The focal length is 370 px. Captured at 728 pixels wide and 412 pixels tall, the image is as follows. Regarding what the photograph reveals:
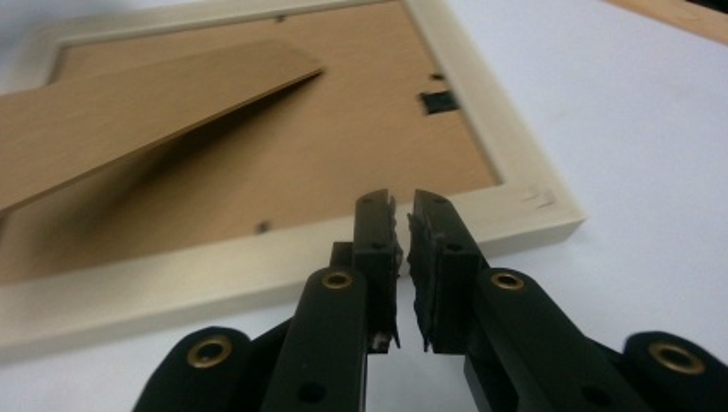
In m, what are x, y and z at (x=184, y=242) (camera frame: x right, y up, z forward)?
(-0.071, -0.015, 0.149)

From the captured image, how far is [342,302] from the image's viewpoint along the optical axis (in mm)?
65

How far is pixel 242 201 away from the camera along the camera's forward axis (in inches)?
6.38

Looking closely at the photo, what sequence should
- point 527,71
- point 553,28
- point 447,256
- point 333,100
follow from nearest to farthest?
point 447,256 < point 333,100 < point 527,71 < point 553,28

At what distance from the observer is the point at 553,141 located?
0.190 metres

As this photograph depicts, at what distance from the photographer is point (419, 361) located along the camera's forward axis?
0.438 feet

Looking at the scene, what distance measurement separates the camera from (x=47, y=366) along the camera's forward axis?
0.442ft

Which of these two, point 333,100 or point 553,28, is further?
point 553,28

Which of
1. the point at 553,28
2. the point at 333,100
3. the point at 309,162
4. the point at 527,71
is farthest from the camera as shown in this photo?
the point at 553,28

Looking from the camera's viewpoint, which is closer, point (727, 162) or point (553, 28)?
point (727, 162)

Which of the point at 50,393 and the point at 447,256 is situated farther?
the point at 50,393

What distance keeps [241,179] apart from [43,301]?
82 mm

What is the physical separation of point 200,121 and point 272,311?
0.272ft

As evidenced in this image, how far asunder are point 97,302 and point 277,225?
0.069 meters

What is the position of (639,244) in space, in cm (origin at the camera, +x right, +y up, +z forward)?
(11.7, -1.7, 15.7)

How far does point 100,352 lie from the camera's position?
0.450 ft

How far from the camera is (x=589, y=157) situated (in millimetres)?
184

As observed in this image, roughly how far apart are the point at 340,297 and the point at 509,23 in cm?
25.0

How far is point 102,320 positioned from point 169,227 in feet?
0.135

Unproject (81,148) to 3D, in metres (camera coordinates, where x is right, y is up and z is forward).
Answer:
(-0.098, 0.020, 0.129)

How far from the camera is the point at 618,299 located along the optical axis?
145mm

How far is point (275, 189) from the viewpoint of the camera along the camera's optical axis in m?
0.165

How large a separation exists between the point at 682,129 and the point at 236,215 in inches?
8.93
